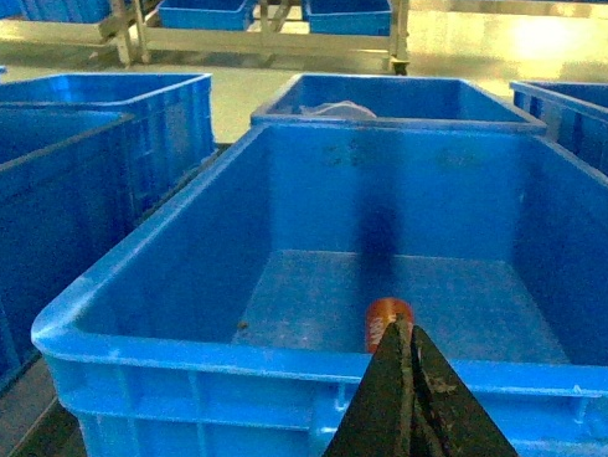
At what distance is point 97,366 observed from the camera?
0.19m

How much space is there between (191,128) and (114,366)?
0.77 metres

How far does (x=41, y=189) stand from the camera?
0.44m

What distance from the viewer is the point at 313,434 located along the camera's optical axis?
0.17 metres

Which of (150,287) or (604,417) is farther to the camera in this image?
(150,287)

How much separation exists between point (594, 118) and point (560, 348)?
36.6 cm

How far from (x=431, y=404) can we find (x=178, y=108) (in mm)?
825

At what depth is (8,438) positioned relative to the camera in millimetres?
334

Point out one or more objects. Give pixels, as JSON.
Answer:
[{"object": "orange cap", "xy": [386, 316]}]

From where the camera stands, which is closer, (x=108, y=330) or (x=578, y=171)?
(x=108, y=330)

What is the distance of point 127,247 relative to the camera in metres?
0.26

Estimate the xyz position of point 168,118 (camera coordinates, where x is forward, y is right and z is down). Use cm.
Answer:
(79.5, -21.1, -17.2)

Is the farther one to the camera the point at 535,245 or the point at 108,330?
the point at 535,245

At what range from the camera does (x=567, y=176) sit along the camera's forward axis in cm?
43.7

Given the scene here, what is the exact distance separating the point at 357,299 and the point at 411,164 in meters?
0.17

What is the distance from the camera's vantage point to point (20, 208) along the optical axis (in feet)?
1.36

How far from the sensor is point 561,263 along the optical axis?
0.44 meters

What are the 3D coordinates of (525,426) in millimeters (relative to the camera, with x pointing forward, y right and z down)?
(165, 76, 68)
